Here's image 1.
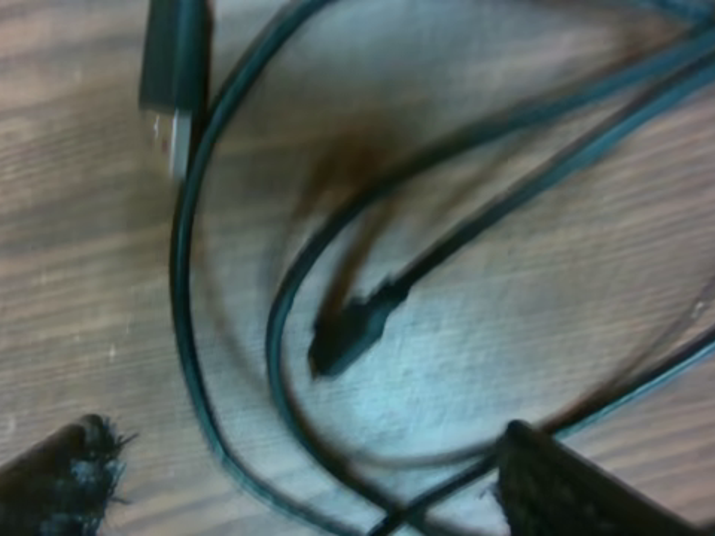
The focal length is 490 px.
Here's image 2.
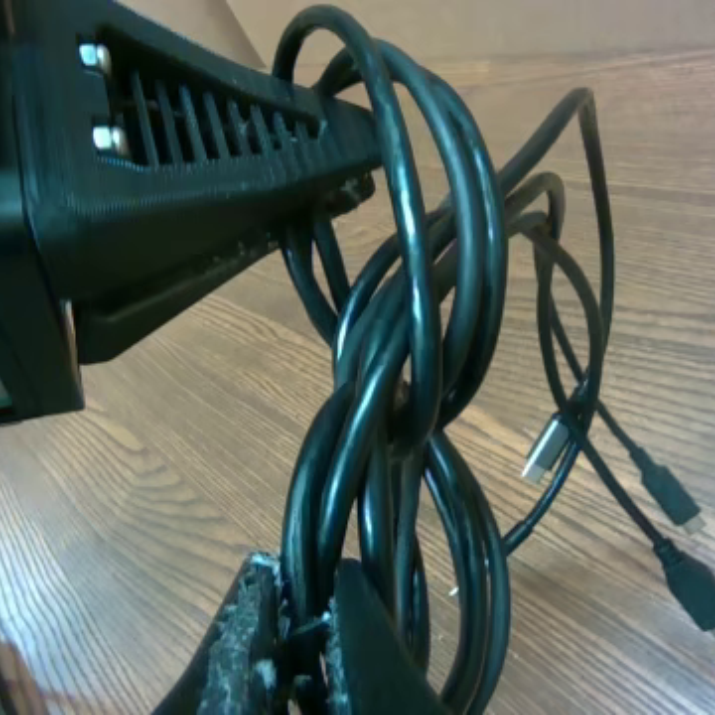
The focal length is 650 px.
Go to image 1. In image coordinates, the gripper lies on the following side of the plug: right.
